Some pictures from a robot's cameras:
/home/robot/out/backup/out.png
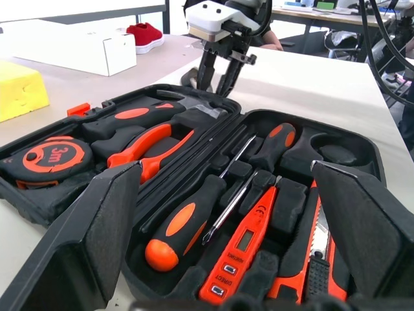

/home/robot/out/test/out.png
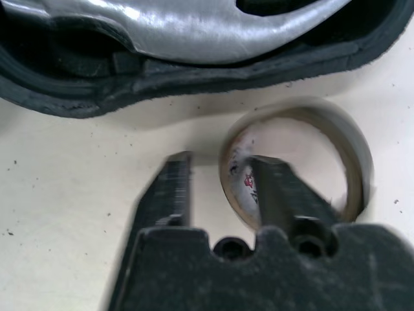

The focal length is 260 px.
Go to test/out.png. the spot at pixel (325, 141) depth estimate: 12.3 cm
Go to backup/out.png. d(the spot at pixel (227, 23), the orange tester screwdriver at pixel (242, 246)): 21.9 cm
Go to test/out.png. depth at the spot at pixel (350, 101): 11.6 cm
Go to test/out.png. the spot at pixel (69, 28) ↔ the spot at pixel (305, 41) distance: 7.5 cm
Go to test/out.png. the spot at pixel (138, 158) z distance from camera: 11.1 cm
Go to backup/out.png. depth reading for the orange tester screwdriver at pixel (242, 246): 15.8 cm
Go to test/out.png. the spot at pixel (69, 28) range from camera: 7.7 cm
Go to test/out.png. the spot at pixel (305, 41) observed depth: 8.7 cm
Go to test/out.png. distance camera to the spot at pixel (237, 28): 8.2 cm
